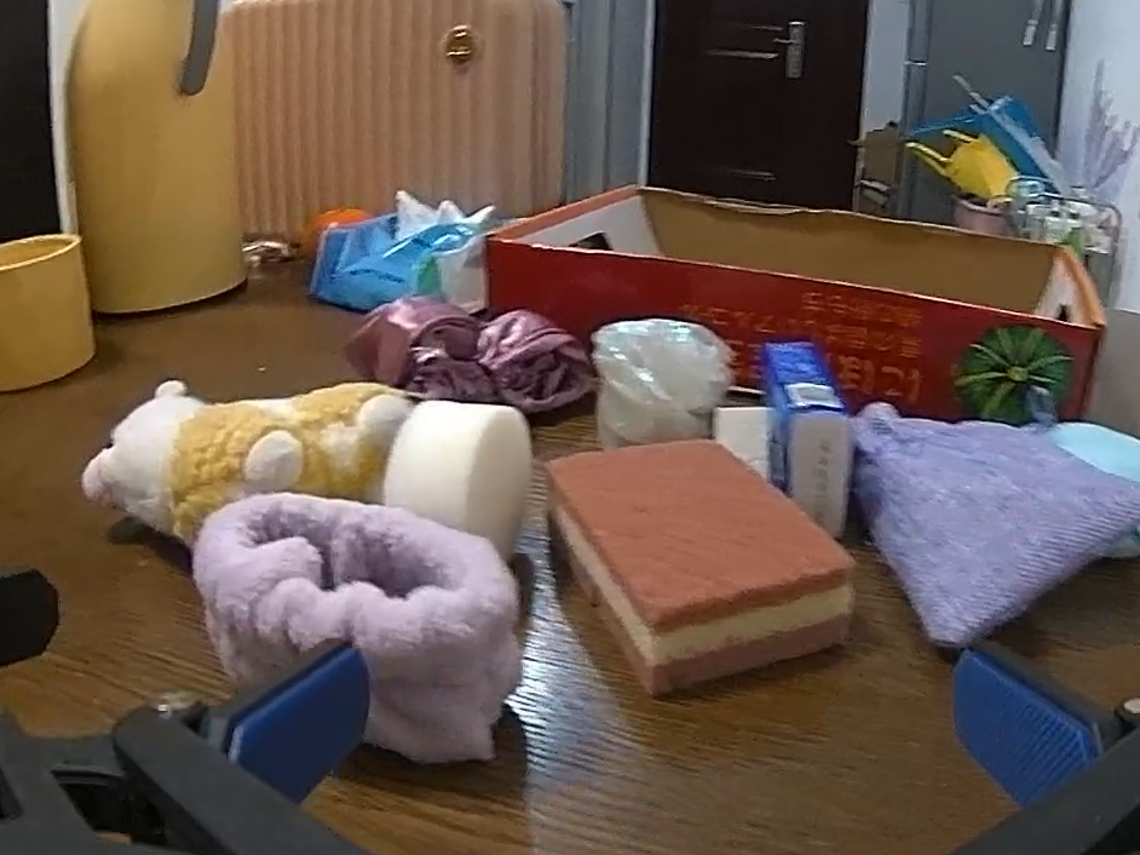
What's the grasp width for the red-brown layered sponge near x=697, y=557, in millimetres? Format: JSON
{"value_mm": 79}
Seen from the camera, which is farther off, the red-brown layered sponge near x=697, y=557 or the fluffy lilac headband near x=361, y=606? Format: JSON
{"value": "red-brown layered sponge"}
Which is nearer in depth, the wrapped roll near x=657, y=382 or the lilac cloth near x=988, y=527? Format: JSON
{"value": "lilac cloth"}
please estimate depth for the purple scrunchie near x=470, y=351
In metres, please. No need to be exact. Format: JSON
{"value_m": 0.41}
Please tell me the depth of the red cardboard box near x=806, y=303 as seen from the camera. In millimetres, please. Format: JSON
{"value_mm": 435}
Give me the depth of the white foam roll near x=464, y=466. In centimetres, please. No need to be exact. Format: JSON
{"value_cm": 28}
